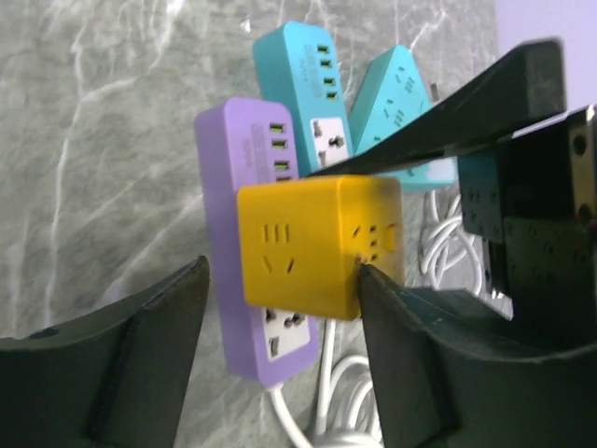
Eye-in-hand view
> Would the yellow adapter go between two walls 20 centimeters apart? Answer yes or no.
Yes
